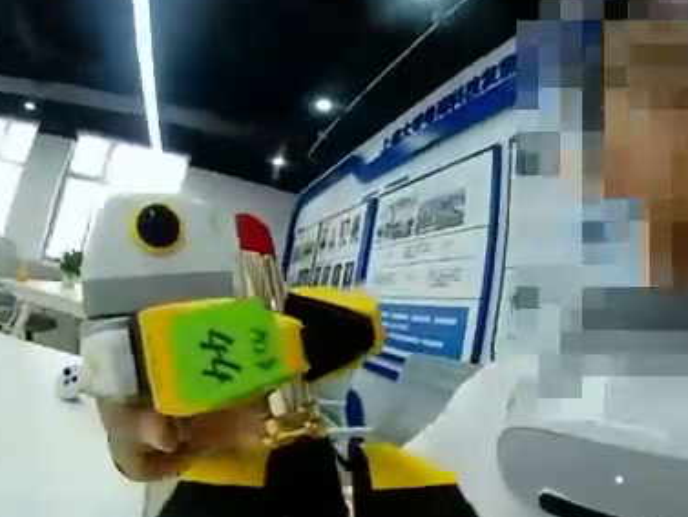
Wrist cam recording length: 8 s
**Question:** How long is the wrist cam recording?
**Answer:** The wrist cam recording is 8 s long.

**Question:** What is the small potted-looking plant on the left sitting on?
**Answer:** a white table

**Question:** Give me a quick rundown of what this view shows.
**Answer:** It's an indoor room with a dark ceiling, bright windows on the left and display boards with text and pictures along the wall. In the foreground is a pale device with a round dark lens-like circle, plus a block with a marked label and black parts near it. The right side of the image is partly pixelated.

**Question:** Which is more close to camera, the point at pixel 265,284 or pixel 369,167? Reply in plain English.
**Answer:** The point at pixel 265,284 is in front.

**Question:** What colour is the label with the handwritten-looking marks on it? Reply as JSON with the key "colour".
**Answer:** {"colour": "green"}

